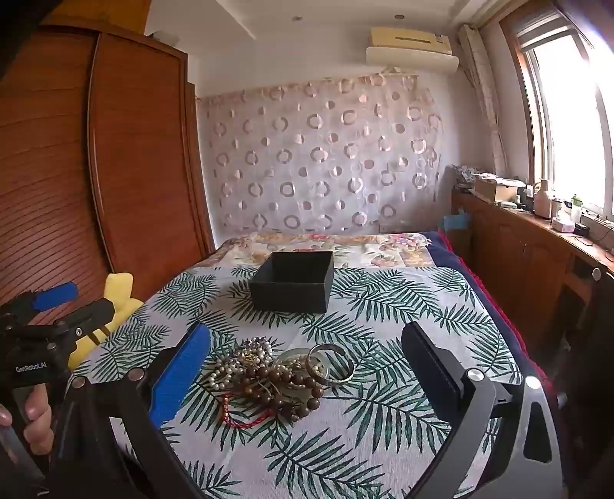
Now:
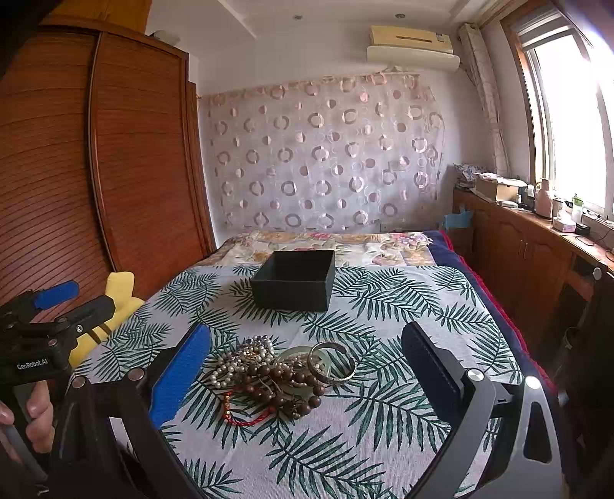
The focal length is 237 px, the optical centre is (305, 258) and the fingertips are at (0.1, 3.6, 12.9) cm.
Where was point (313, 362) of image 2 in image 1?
[312, 364]
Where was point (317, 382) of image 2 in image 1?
[316, 384]
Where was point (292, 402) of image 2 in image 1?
[291, 405]
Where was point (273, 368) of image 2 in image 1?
[271, 370]
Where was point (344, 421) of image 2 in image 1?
[342, 423]
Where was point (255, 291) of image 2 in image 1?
[253, 293]
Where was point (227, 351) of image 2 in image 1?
[226, 353]
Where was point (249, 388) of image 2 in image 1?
[247, 390]
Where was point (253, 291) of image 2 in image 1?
[252, 292]
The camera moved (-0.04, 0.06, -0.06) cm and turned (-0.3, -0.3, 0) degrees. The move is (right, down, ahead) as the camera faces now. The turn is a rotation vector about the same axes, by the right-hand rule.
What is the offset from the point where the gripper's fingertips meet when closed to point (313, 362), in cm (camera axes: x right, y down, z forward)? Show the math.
In image 1: (312, 364)
Lens distortion: small
With the camera's turn undone = (312, 364) rotated by (0.3, 0.3, 0) degrees = (313, 363)
Disparity in y = 363 − 362 = 1 px, too small to triangulate
Depth ≈ 27.5 cm
Right of the camera ≈ 1.0 cm
Down from the camera ≈ 12.9 cm
From the fingertips = (right, down, depth) − fingertips = (1.0, 12.9, 27.5) − (0.1, 3.6, 12.9) = (0.9, 9.3, 14.6) cm
Between the fingers? no
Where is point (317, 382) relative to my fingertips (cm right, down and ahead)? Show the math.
In image 1: (316, 384)
Lens distortion: too large to triangulate
Depth ≈ 23.5 cm
Right of the camera ≈ 1.3 cm
Down from the camera ≈ 13.6 cm
From the fingertips = (right, down, depth) − fingertips = (1.3, 13.6, 23.5) − (0.1, 3.6, 12.9) = (1.2, 10.0, 10.6) cm
Between the fingers? no
